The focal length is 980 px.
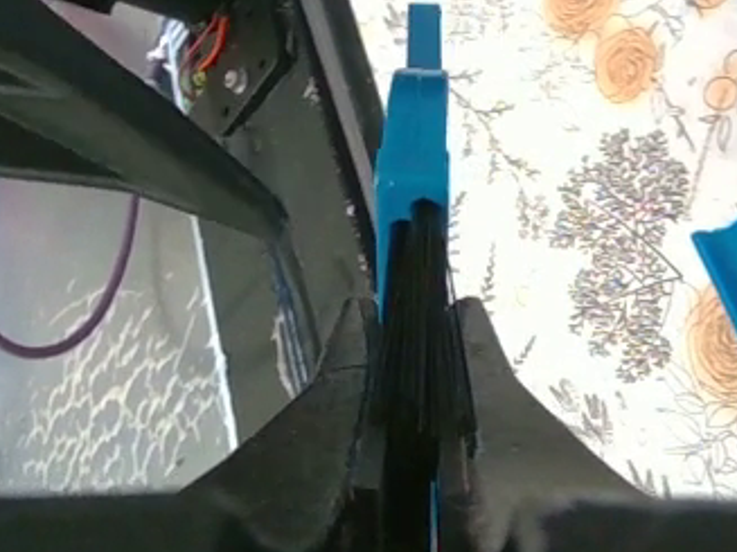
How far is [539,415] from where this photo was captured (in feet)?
0.313

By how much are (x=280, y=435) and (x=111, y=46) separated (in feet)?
2.083

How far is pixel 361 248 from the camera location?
44.1 cm

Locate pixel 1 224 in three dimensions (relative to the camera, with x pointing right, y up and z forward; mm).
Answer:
(-321, 47, 873)

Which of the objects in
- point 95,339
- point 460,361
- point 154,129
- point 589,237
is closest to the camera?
point 460,361

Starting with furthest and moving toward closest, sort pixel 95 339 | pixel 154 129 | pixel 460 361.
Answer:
pixel 95 339
pixel 154 129
pixel 460 361

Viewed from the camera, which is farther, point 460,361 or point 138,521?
point 460,361

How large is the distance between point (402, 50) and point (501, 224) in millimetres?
111

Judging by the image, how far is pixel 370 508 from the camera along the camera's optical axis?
75 millimetres

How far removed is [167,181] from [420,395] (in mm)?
58

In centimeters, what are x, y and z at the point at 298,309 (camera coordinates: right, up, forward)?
(-3.3, -1.5, 47.1)

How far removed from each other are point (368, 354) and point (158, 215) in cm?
52.0

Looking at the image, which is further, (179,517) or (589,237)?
(589,237)

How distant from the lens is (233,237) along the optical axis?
53.1 cm

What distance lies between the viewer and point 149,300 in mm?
603

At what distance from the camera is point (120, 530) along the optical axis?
3.4 centimetres

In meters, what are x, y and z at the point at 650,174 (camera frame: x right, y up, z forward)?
(0.094, 0.034, 0.320)

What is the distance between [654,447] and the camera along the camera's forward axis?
0.305 m

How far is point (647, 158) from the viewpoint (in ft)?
1.051

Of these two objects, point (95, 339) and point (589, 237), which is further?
point (95, 339)

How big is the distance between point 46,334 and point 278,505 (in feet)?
2.318

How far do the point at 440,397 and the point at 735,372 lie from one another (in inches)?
8.30

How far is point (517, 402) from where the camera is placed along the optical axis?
0.099 meters
